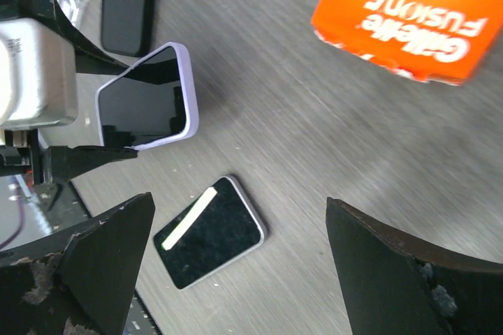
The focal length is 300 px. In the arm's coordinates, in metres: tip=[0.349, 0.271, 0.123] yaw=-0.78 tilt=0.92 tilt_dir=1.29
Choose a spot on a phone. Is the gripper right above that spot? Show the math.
Phone: pixel (212, 234)
Spot straight below the gripper: (312, 177)
Gap right in the image ≈ -0.097 m
Gap up in the image ≈ -0.062 m
Image right, in the arm's axes = (cos(yaw), sin(yaw)) = (cos(-0.78), sin(-0.78)) = (0.711, -0.703)
Image up, in the arm's axes = (-sin(yaw), cos(yaw)) = (0.703, 0.711)
Move = gap right × image right + gap up × image up = -0.097 × (0.711, -0.703) + (-0.062) × (0.703, 0.711) = (-0.113, 0.024) m
Target = tip + move = (0.349, 0.271) + (-0.113, 0.024) = (0.236, 0.295) m
Distance to move = √((-0.113)² + 0.024²) = 0.116 m
Lined up (within 0.02 m)? 0.116 ≥ 0.02, so no
